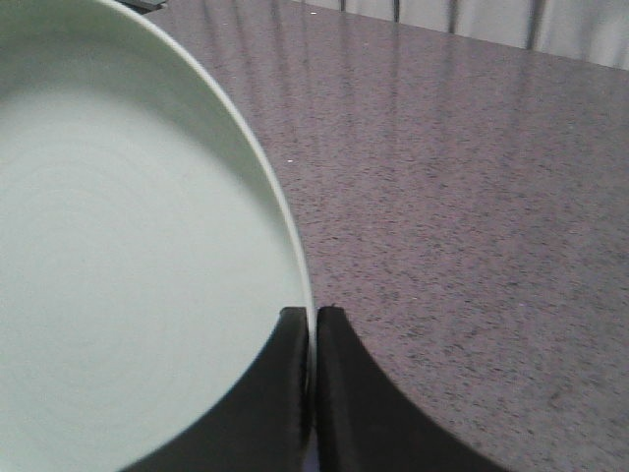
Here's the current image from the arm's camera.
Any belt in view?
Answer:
No
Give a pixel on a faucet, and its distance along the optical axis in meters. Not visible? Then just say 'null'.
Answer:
null
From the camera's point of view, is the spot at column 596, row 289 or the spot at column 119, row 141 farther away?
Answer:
spot at column 596, row 289
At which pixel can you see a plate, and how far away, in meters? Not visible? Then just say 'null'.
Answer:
column 128, row 246, 0.147 meters
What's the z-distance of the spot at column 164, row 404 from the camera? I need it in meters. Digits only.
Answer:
0.143
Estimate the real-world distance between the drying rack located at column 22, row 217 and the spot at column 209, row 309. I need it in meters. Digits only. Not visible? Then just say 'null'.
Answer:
null
